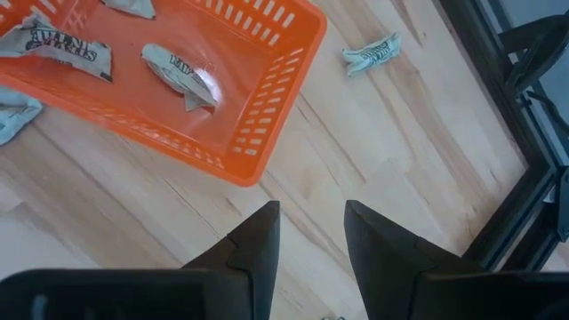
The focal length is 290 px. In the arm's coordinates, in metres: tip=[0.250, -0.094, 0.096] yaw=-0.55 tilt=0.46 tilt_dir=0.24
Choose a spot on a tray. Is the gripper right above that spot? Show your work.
Tray: at (266, 98)
Where the gripper would land: (250, 180)
Error right in the picture ≈ 0.006 m
Error up in the picture ≈ 0.058 m
Picture right, in the arm's axes = (cos(yaw), sin(yaw)) = (cos(-0.55), sin(-0.55)) = (0.853, -0.523)
Picture up, in the arm's axes = (-sin(yaw), cos(yaw)) = (0.523, 0.853)
Move = error right × picture right + error up × picture up = 0.006 × (0.853, -0.523) + 0.058 × (0.523, 0.853) = (0.035, 0.046) m
Target = tip + move = (0.250, -0.094) + (0.035, 0.046) = (0.285, -0.048) m
Length of the move = √(0.035² + 0.046²) = 0.058 m
Lined up (within 0.02 m)? 0.058 ≥ 0.02, so no
